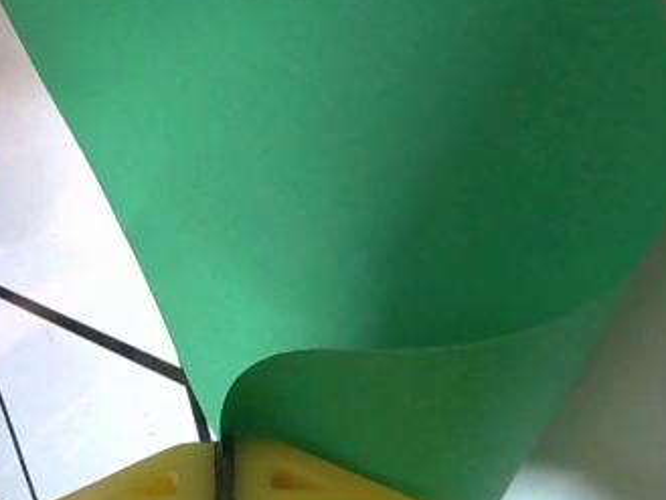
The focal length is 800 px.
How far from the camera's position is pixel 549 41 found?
7.3cm

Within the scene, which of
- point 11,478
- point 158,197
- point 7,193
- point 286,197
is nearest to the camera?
point 286,197

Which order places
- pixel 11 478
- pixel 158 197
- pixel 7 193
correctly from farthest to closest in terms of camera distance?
pixel 11 478
pixel 7 193
pixel 158 197

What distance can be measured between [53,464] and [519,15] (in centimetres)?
18.7

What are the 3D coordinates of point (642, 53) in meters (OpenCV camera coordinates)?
(0.025, -0.016, 0.069)

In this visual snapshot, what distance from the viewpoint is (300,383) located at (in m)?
0.087

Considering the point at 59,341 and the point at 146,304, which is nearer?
the point at 146,304

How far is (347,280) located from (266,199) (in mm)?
15

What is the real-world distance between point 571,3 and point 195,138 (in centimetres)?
5.7

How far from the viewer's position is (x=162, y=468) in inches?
3.24

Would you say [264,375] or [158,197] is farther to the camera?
[158,197]

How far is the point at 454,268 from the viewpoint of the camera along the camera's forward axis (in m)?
0.091

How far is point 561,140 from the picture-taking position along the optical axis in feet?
0.251

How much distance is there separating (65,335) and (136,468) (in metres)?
0.099

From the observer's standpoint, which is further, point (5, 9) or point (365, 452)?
point (5, 9)

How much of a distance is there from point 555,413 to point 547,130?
0.033 meters

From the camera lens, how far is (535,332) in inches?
3.16

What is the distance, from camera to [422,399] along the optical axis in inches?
3.21

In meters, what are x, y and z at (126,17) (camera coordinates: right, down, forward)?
(-0.029, -0.033, 0.110)

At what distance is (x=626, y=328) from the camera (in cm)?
8.3

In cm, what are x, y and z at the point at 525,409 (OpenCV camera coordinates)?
(1.9, 1.6, 8.5)

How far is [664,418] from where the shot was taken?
0.085m
